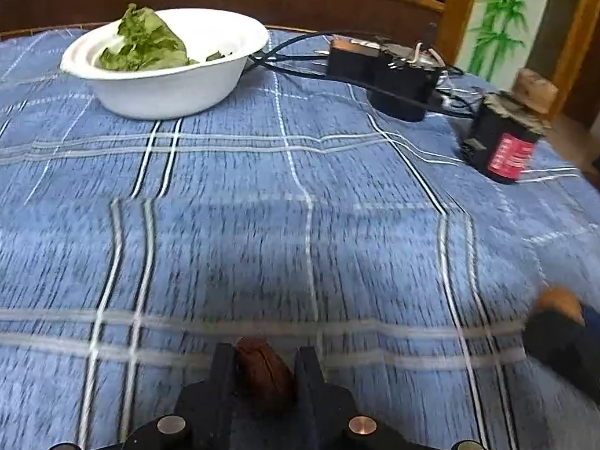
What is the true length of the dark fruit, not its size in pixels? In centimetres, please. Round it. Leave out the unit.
3
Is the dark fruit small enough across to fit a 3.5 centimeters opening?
yes
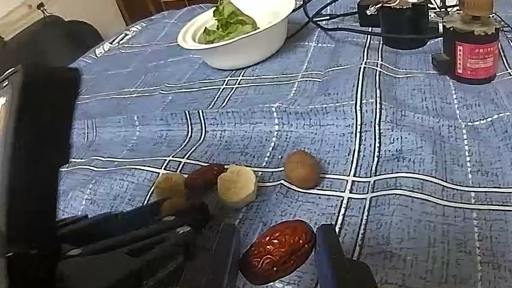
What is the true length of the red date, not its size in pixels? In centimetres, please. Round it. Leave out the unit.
3
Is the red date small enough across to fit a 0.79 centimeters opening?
no
